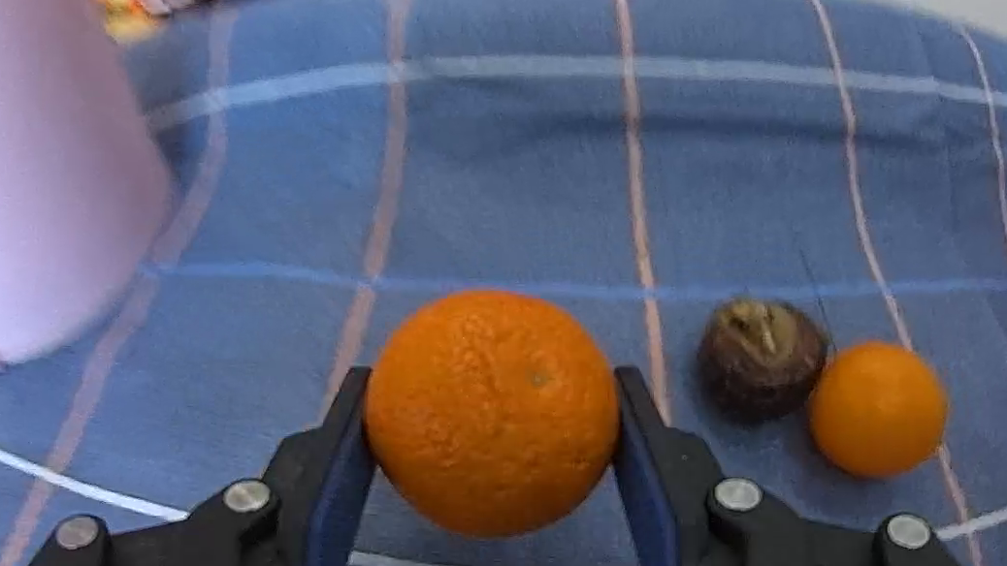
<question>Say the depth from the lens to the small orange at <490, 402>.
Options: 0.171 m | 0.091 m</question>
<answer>0.091 m</answer>
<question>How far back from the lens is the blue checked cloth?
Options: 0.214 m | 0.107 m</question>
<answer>0.214 m</answer>
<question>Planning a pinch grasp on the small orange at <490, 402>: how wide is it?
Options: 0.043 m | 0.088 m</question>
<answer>0.043 m</answer>
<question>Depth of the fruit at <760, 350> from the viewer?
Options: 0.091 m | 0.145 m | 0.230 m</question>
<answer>0.145 m</answer>
